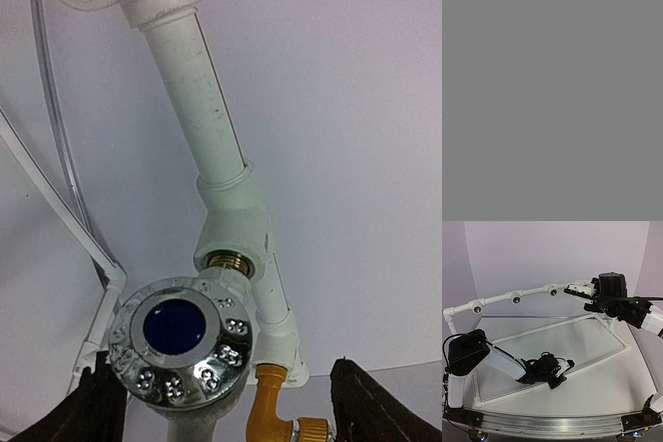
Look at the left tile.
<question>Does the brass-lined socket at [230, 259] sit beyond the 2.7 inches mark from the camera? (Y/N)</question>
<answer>Y</answer>
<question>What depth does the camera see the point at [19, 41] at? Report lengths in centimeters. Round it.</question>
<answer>~43 centimeters</answer>
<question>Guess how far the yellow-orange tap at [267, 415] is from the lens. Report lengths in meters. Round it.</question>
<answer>~0.22 meters</answer>
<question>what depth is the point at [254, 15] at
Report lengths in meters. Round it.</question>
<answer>~0.42 meters</answer>
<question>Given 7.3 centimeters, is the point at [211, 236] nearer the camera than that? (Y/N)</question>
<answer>N</answer>
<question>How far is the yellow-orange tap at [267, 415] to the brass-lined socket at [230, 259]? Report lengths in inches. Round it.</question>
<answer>~6 inches</answer>
